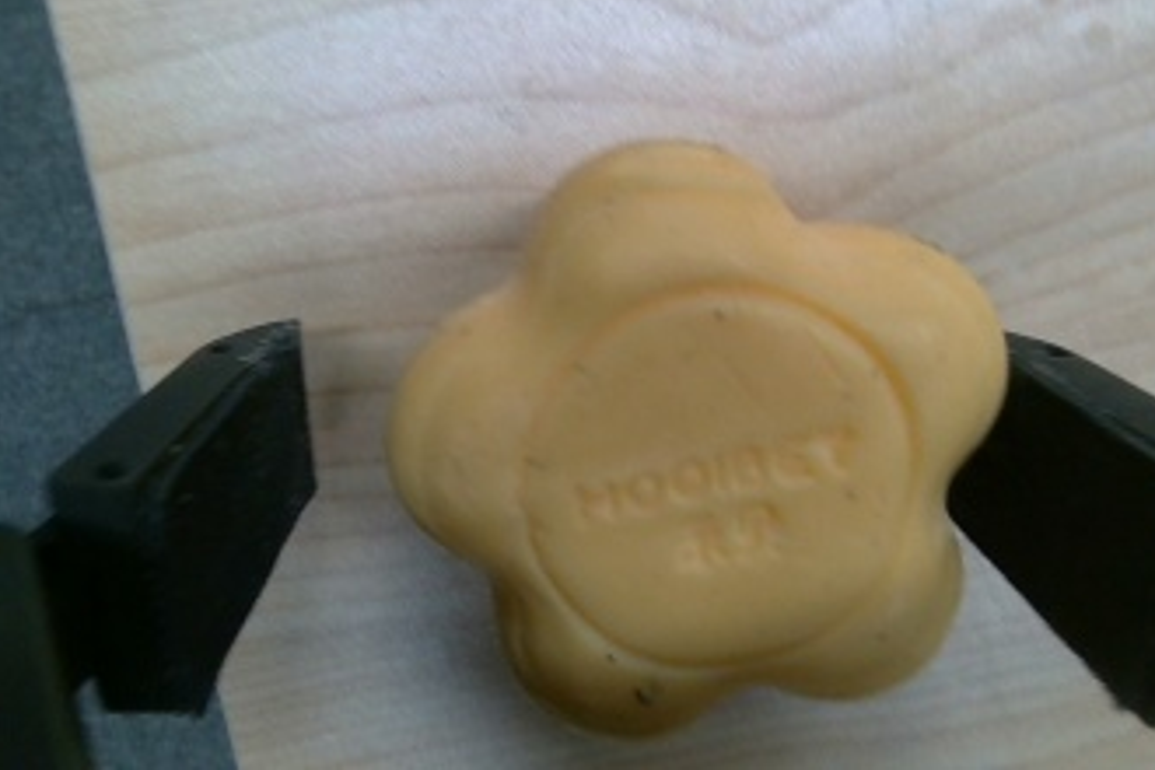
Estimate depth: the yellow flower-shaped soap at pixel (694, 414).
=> 66 mm
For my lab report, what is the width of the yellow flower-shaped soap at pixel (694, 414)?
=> 55 mm
